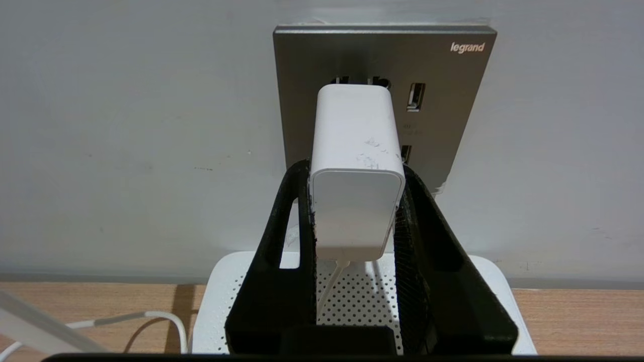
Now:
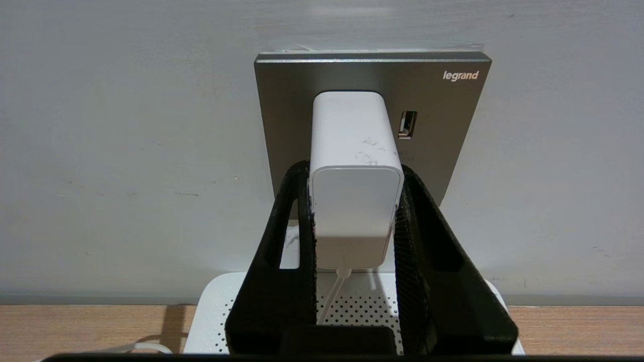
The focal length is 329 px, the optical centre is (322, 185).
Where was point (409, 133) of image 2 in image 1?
[418, 106]
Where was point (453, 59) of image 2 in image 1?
[461, 31]
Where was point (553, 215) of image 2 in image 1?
[555, 194]
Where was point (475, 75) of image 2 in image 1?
[481, 47]
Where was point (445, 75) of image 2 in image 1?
[452, 47]
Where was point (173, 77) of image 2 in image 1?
[194, 49]
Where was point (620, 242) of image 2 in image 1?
[621, 223]
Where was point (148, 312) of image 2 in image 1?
[159, 291]
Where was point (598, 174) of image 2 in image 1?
[600, 151]
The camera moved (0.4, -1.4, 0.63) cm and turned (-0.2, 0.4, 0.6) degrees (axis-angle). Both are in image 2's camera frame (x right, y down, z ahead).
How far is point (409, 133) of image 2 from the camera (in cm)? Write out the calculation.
In image 1: (418, 106)
Lens distortion: small
Corrected for the turn = (418, 106) rotated by (0.2, -0.4, -0.6) degrees = (415, 104)
Disparity in y = 104 - 133 = -29 px
Pixels from centre = 104 - 185 = -81 px
Depth = (focal length * move down - pixels from centre * move ahead) / disparity = (329 * (-1.4) - (-81) * 0.63) / (-29) = (-460.6 - (-51.03)) / (-29) = -409.57 / (-29) = 14.1 cm
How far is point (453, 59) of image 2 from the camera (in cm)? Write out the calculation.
In image 1: (461, 31)
Lens distortion: small
Corrected for the turn = (461, 31) rotated by (0.2, -0.4, -0.6) degrees = (457, 29)
Disparity in y = 29 - 59 = -30 px
Pixels from centre = 29 - 185 = -156 px
Depth = (focal length * move down - pixels from centre * move ahead) / disparity = (329 * (-1.4) - (-156) * 0.63) / (-30) = (-460.6 - (-98.28)) / (-30) = -362.32 / (-30) = 12.1 cm
